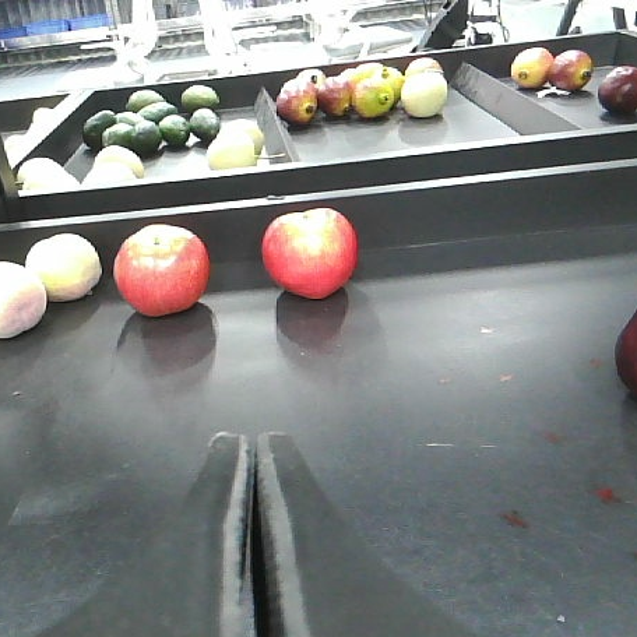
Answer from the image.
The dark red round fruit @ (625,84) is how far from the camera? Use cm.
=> About 113.9 cm.
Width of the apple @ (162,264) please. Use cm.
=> That'd be about 9.7 cm.
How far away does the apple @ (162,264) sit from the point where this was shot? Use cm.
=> I'd estimate 68.6 cm.
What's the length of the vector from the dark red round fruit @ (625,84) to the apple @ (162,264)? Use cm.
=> It's about 89.5 cm.
